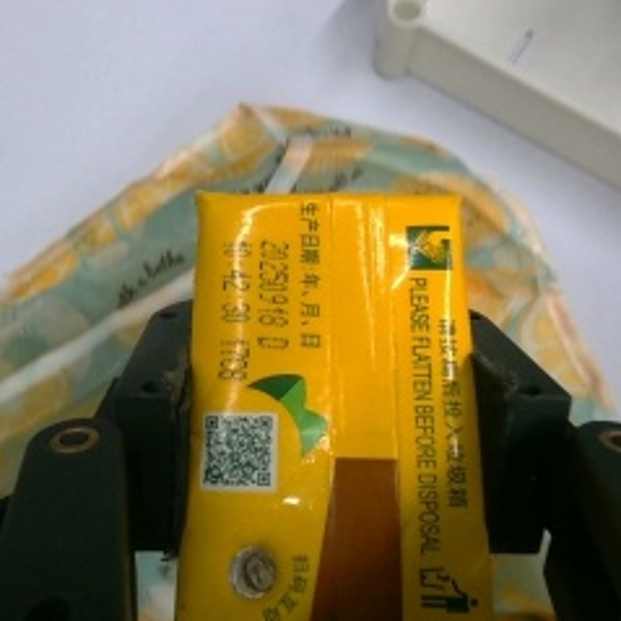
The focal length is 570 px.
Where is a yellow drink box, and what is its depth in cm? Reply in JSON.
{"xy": [336, 531], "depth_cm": 7.5}
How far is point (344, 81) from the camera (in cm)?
27.9
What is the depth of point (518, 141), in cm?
26.9
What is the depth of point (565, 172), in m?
0.264
